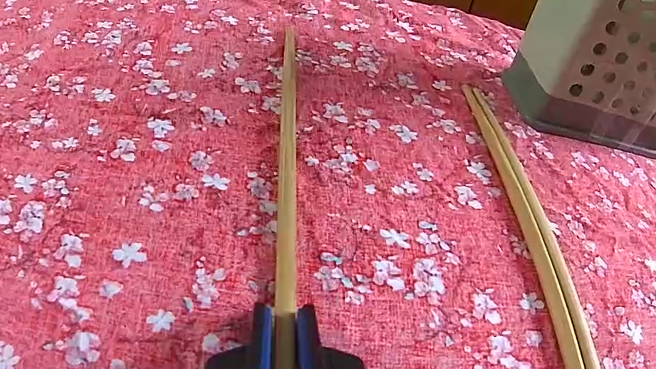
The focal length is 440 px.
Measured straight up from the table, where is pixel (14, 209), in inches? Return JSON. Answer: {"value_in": 0.0}
